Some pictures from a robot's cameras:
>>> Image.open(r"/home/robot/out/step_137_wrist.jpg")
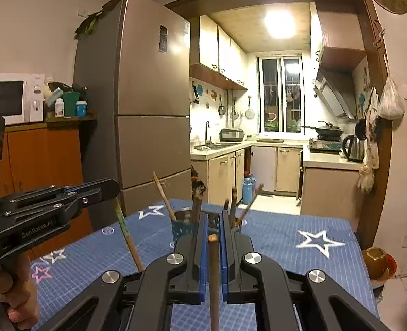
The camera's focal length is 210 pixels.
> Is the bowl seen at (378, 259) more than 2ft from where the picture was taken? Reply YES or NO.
YES
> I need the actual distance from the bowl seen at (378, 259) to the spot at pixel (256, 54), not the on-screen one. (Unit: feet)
11.1ft
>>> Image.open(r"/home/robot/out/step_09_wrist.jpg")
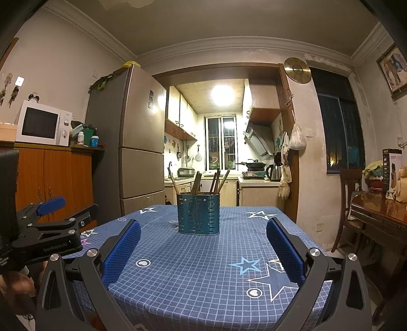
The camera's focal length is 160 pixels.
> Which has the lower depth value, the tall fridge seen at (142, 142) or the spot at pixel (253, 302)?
The spot at pixel (253, 302)
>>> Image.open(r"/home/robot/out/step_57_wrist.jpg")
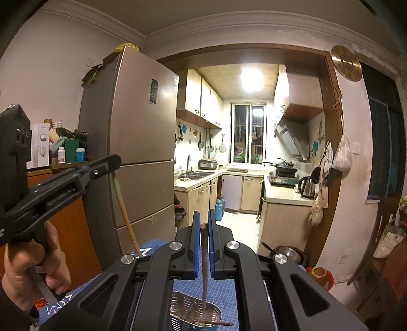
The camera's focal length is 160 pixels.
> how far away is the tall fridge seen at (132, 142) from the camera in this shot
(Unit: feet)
2.6ft
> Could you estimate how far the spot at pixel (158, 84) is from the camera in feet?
2.9ft
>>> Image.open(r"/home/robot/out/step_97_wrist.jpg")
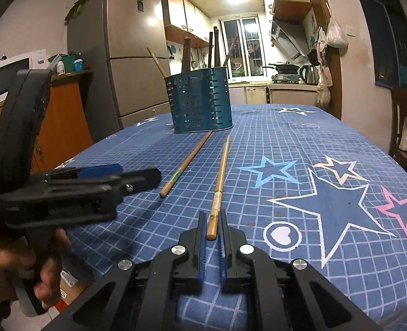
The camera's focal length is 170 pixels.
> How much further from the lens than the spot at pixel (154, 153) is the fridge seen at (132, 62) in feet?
1.8ft
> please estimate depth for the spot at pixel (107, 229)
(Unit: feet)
0.5ft
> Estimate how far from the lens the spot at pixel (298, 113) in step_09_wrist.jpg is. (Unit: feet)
4.2ft
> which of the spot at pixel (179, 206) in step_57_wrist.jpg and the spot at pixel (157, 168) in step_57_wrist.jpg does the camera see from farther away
The spot at pixel (179, 206) in step_57_wrist.jpg
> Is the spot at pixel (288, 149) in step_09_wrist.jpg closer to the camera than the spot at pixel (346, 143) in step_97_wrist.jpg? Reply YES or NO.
NO
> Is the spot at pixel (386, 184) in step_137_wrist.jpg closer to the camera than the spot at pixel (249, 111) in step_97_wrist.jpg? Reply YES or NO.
NO
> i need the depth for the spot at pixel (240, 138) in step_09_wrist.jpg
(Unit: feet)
11.8ft
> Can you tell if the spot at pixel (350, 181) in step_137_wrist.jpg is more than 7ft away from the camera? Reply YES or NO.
NO
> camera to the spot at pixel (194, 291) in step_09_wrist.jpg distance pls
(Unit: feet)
0.7ft
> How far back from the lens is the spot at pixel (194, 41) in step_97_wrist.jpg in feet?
7.7ft
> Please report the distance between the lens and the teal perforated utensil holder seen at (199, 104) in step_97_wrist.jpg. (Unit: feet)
1.2ft
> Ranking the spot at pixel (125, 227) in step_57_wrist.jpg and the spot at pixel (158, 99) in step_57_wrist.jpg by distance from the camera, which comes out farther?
The spot at pixel (158, 99) in step_57_wrist.jpg
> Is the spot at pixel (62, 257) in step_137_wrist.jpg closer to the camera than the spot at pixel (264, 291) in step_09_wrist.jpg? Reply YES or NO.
NO
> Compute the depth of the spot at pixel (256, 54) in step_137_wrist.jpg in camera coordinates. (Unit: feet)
10.3ft
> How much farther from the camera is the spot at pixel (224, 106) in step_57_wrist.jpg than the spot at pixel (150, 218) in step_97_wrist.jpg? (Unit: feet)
9.9ft
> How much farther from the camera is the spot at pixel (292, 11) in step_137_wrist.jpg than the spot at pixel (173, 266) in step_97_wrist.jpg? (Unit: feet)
5.2ft
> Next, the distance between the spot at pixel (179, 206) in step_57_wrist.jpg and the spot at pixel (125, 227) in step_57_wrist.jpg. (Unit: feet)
2.9ft
